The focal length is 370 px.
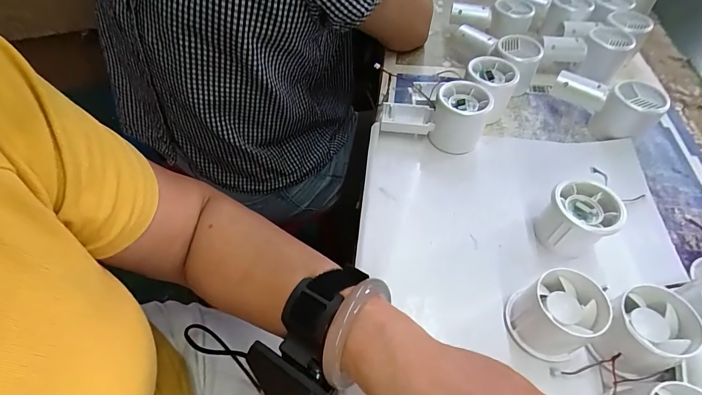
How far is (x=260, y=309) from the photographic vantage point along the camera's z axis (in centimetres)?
25.8

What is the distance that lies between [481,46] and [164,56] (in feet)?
1.271

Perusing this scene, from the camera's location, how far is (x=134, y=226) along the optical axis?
9.16 inches

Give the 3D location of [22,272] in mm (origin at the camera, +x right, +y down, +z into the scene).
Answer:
(-145, 33, 161)

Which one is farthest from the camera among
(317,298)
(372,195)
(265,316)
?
(372,195)

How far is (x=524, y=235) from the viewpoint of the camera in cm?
35.0

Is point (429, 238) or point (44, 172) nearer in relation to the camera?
point (44, 172)

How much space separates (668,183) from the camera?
39.0cm

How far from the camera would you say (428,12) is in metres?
0.500

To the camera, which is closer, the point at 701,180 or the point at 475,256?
the point at 475,256

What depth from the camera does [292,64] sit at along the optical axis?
451 millimetres

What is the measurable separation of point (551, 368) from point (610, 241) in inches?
5.76

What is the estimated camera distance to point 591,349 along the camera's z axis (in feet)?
0.900

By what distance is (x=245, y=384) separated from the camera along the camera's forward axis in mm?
381

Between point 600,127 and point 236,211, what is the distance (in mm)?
413

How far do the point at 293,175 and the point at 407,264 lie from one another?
0.946 feet

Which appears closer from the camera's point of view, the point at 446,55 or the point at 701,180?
the point at 701,180

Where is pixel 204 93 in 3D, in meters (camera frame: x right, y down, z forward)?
(-0.174, -0.123, 0.434)

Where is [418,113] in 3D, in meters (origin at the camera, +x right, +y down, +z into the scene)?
(0.077, -0.096, 0.418)

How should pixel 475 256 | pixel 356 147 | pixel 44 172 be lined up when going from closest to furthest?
pixel 44 172
pixel 475 256
pixel 356 147

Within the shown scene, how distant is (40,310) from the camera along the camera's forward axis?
169 mm

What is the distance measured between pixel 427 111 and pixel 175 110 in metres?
0.321

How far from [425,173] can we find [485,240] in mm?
95
